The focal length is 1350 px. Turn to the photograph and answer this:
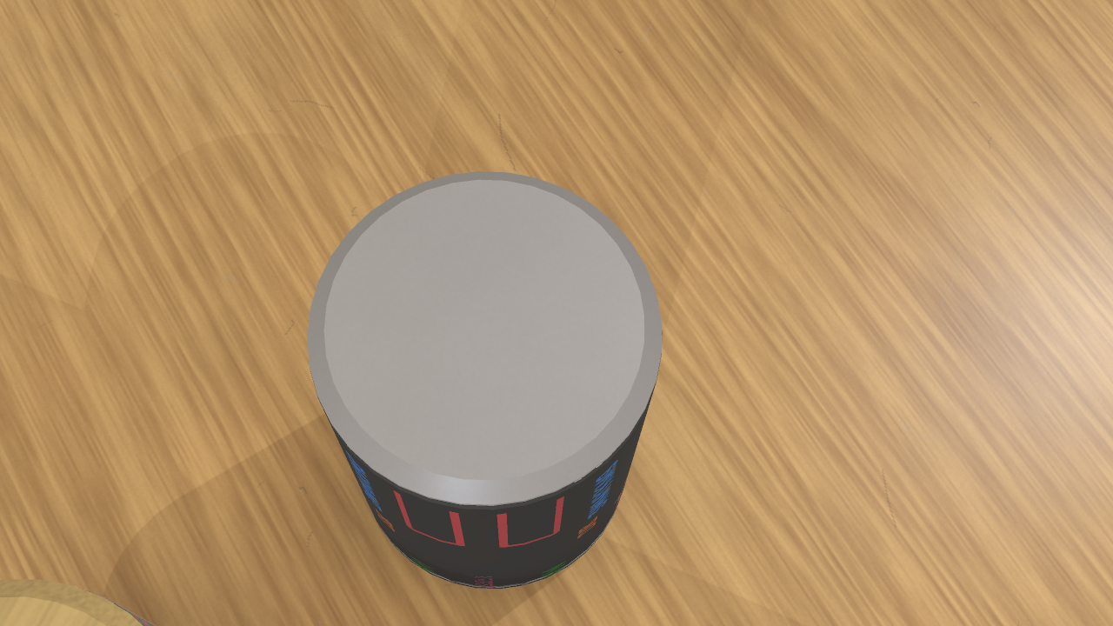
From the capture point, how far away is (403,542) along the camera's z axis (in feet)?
1.115

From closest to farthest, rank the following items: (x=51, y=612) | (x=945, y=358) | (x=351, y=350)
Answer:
(x=51, y=612) < (x=351, y=350) < (x=945, y=358)

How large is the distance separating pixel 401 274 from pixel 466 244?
0.015 metres

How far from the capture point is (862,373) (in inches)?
15.46

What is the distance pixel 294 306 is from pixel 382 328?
0.126 metres

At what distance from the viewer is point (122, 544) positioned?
37.0 centimetres

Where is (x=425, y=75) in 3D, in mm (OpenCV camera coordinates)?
(-41, -75, 424)

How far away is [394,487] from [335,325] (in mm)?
35

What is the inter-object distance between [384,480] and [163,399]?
13.5 cm

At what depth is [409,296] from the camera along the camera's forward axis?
0.280m

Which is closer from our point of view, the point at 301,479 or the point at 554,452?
the point at 554,452

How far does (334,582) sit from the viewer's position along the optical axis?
368 millimetres

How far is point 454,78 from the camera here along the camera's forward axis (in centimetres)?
42.4

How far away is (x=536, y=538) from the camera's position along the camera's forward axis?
0.309 m

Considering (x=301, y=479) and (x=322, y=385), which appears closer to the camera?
(x=322, y=385)

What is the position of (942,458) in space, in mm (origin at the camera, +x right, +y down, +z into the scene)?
(110, 41, 384)

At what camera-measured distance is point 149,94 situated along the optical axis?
0.420 m
